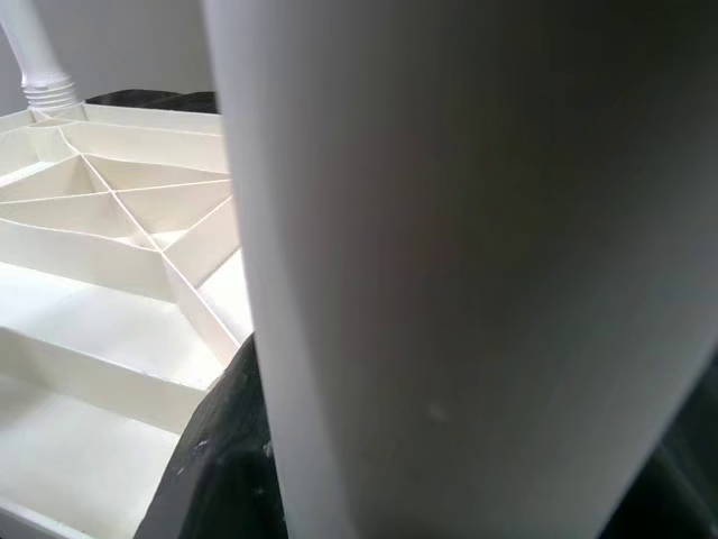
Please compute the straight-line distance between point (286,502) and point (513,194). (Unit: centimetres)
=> approximately 5.2 centimetres
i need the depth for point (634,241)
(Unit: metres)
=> approximately 0.043 metres
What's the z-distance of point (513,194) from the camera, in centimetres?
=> approximately 4.2 centimetres
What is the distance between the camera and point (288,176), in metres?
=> approximately 0.050 metres
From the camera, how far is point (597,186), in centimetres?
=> approximately 4.1 centimetres
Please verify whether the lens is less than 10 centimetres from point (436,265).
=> yes
